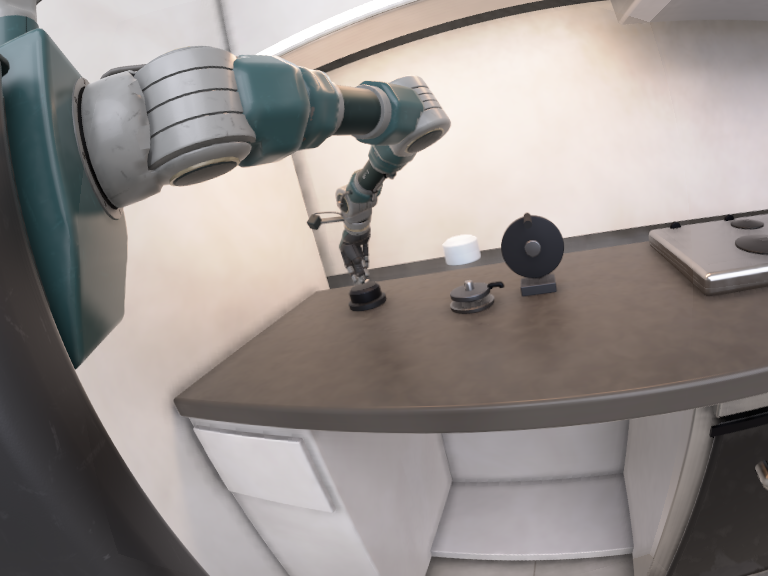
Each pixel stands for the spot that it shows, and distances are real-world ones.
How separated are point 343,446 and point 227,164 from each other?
630mm

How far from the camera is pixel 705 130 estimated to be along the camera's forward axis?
869mm

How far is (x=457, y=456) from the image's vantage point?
1352 millimetres

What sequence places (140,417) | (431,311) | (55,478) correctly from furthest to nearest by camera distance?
(431,311), (140,417), (55,478)

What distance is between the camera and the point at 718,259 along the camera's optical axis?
0.580m

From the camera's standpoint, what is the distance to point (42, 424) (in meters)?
0.116

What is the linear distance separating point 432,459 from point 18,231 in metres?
1.300

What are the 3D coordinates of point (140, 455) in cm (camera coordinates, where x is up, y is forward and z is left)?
(-34.8, 65.6, 50.5)

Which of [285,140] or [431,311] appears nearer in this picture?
[285,140]

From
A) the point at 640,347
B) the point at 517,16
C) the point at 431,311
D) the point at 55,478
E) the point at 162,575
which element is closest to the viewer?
the point at 55,478

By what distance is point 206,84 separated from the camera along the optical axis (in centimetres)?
24.2

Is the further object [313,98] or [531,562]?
[531,562]

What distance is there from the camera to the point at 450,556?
108.9 cm

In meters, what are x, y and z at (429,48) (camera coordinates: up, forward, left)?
(0.765, 1.090, -0.145)

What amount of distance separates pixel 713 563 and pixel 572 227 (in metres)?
1.072

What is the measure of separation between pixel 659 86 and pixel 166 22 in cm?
145.2

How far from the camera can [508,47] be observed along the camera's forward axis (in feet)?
3.314

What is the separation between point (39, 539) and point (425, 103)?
1.891 feet

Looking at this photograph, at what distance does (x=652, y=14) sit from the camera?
631 mm

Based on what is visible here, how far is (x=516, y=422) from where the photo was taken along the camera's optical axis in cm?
48.8

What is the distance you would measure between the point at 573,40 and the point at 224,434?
1408 mm

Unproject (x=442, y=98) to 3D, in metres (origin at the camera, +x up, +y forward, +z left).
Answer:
(0.600, 1.138, -0.185)

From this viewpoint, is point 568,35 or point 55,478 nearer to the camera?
point 55,478
